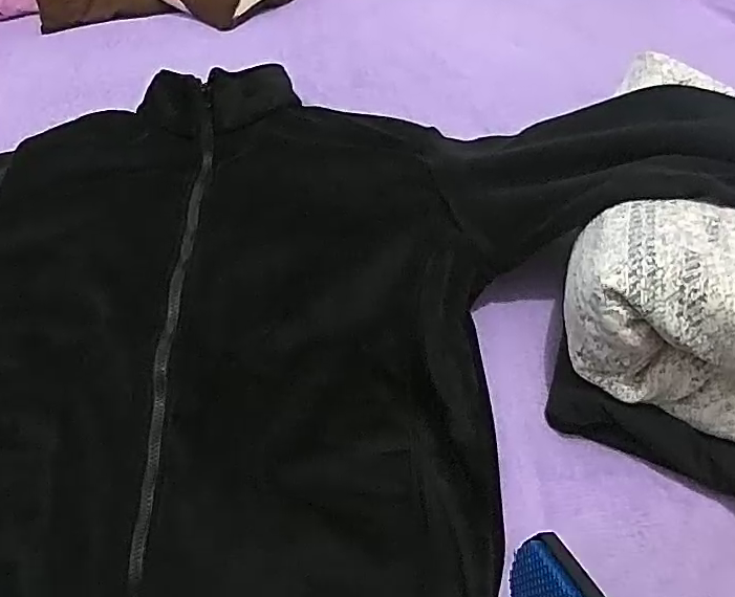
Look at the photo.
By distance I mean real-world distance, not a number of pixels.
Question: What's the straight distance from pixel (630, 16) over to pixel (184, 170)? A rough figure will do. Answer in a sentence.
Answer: As the crow flies, pixel (630, 16) to pixel (184, 170) is 820 millimeters.

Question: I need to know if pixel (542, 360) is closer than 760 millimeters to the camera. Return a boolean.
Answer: True

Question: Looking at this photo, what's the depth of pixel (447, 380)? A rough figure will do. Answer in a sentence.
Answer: The camera depth at pixel (447, 380) is 487 millimeters.

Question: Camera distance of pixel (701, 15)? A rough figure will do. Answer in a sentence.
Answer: Seen from the camera, pixel (701, 15) lies at a depth of 993 millimeters.

